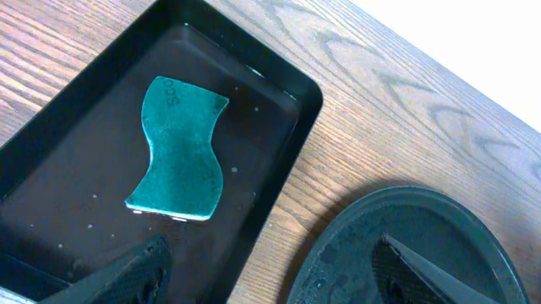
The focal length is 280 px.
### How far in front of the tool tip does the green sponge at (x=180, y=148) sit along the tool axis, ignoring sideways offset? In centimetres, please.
Still 13.8 centimetres.

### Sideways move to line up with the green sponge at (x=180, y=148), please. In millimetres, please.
Estimate: 77 millimetres to the left.

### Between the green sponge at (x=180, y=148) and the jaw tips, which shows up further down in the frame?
In the frame, the jaw tips appear further down.

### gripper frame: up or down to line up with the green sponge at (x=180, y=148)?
Move the gripper down.

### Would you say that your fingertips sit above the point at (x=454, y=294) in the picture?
Yes.

